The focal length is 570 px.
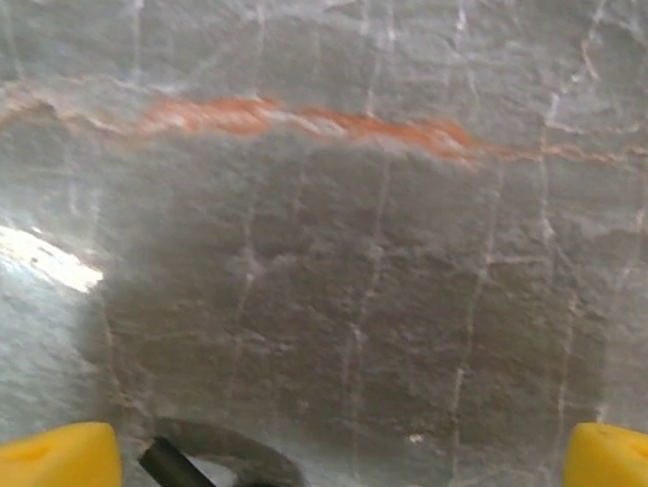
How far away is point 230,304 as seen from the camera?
9.9 centimetres

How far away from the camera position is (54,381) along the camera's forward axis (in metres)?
0.103

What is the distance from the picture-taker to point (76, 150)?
0.094 meters

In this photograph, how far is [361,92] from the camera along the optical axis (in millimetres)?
90

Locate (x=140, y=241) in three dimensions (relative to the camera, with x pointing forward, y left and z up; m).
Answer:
(0.097, 0.031, 0.000)

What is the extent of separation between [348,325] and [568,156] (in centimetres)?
4.6

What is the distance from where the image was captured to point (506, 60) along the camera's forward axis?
8.8cm

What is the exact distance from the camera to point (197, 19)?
0.089m

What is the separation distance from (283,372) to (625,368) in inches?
2.37

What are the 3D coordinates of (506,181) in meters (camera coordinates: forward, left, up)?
(0.092, -0.030, 0.010)

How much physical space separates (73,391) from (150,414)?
0.047 feet

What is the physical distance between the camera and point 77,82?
0.301 ft

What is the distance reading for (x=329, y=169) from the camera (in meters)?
0.093

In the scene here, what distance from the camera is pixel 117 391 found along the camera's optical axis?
4.05 inches

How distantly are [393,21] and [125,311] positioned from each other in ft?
0.216

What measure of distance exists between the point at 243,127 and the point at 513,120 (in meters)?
0.043

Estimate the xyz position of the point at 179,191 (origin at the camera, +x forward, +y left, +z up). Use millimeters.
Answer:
(95, 24, 9)

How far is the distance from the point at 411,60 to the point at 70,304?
2.78 inches
